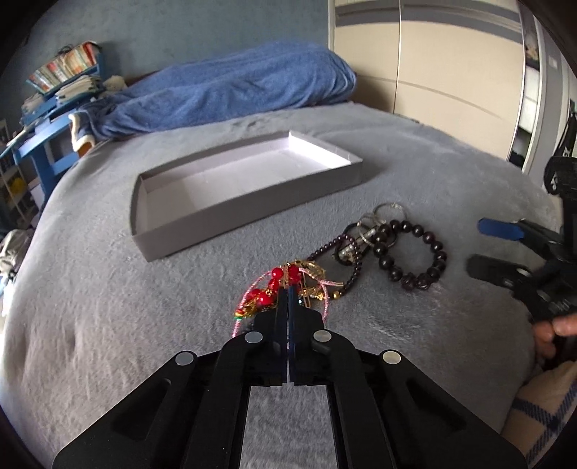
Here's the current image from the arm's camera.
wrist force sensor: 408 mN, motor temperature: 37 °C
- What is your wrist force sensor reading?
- 408 mN
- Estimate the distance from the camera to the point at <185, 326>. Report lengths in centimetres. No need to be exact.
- About 15 centimetres.
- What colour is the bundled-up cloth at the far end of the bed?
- The bundled-up cloth is blue.
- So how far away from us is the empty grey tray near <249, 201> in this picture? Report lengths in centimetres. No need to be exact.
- About 22 centimetres.
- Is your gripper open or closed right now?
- It looks closed.
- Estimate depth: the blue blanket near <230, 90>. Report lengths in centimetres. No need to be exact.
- About 78 centimetres.
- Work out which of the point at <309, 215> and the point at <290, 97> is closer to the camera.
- The point at <309, 215>.
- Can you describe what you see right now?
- I see a bed with a grey cover, holding a shallow grey box, a pile of beaded jewellery and a blue cloth, with shelves of books at the left, a wardrobe behind, and a hand near a black device at the right.
